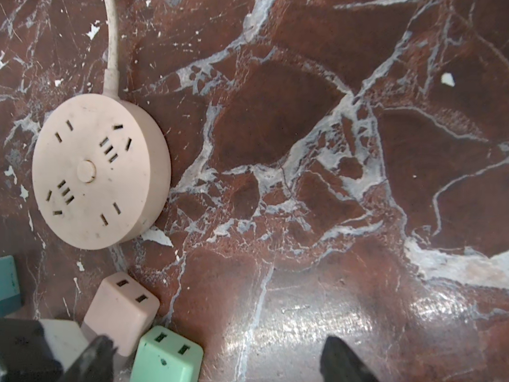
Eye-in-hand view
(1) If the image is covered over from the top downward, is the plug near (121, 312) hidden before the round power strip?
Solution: No.
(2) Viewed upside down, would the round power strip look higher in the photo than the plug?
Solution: No.
